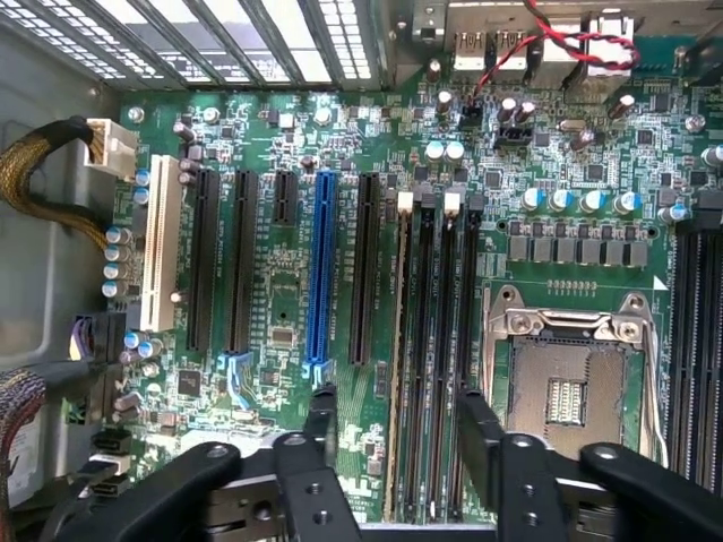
| depth reading for point [183, 114] (cm) | 22.9 |
| point [252, 378] depth estimate (cm) | 22.0 |
| measured depth of point [361, 375] (cm) | 21.3 |
| range point [183, 114] to point [539, 199] (cm) | 18.0 |
